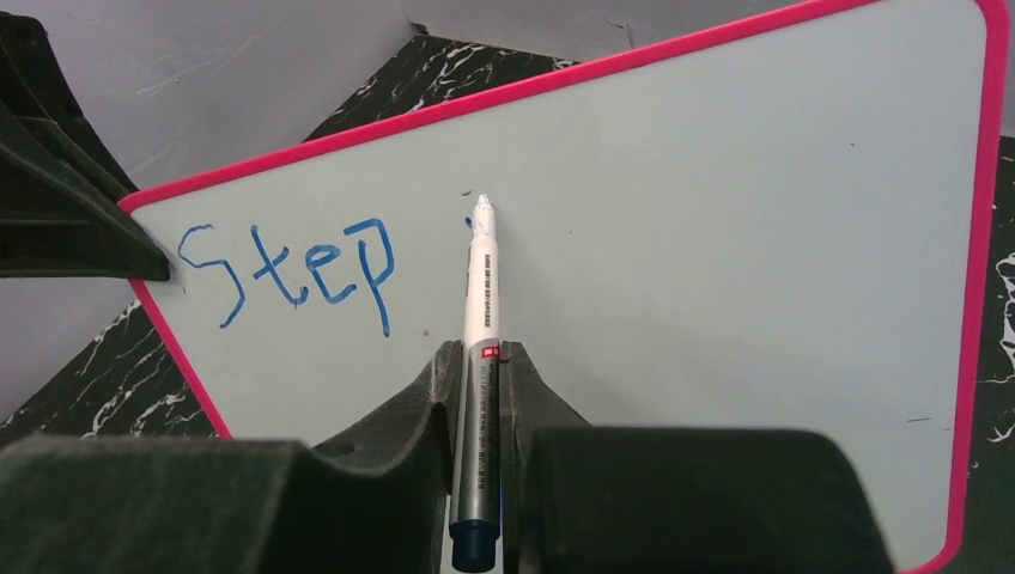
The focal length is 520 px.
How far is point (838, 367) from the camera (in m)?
0.214
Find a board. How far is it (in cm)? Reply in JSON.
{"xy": [734, 176], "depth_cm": 19.1}
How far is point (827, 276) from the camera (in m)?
0.201
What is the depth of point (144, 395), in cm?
49.4
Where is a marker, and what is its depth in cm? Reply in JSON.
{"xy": [474, 520], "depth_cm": 9.7}
